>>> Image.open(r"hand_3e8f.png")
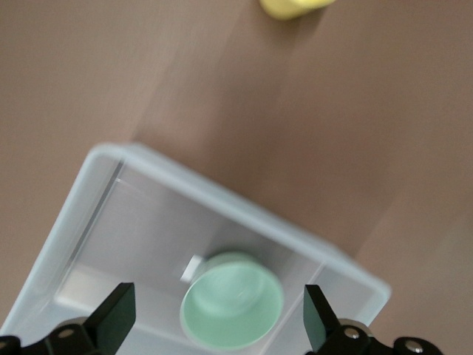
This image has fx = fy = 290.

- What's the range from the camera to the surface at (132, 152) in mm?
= 228
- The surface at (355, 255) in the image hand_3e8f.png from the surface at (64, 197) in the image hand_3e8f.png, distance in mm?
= 378
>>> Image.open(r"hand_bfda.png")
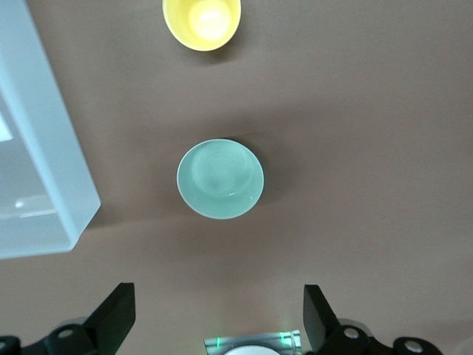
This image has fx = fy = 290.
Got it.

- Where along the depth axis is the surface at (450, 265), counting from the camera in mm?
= 511
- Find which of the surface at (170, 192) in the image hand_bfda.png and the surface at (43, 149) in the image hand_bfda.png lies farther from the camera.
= surface at (170, 192) in the image hand_bfda.png
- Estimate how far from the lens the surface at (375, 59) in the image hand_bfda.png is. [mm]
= 375
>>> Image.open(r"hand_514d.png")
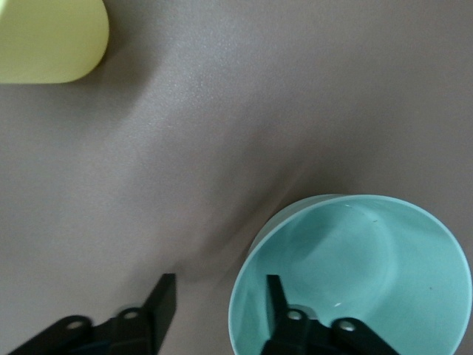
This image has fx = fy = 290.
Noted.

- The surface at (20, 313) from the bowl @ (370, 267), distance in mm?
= 220
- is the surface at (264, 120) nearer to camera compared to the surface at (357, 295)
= yes
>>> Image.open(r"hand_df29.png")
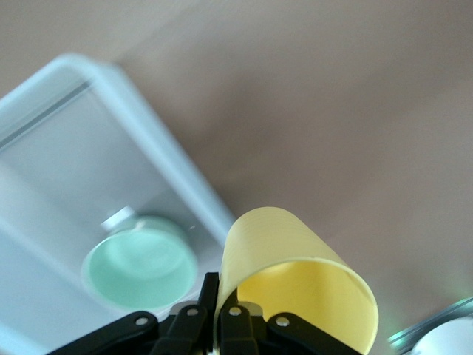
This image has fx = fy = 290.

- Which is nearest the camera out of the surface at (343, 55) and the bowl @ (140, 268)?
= surface at (343, 55)
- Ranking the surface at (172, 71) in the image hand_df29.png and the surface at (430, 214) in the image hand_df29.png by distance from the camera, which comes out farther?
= surface at (430, 214) in the image hand_df29.png
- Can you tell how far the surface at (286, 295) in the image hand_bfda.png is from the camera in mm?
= 541
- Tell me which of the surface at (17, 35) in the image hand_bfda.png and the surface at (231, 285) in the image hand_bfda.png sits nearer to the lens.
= surface at (17, 35) in the image hand_bfda.png
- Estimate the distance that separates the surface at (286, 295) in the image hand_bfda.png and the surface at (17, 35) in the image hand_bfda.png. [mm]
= 559
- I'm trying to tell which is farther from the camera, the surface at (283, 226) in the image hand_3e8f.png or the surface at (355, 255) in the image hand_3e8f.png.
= surface at (355, 255) in the image hand_3e8f.png
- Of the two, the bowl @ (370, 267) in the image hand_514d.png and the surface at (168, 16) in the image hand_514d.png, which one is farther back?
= bowl @ (370, 267) in the image hand_514d.png
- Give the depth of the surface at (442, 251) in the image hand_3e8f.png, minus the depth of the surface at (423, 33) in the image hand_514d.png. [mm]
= 270
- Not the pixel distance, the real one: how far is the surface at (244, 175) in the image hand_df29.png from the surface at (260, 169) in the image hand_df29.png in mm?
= 20
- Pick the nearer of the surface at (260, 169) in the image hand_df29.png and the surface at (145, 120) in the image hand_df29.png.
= surface at (145, 120) in the image hand_df29.png
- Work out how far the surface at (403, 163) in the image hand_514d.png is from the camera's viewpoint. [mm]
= 169
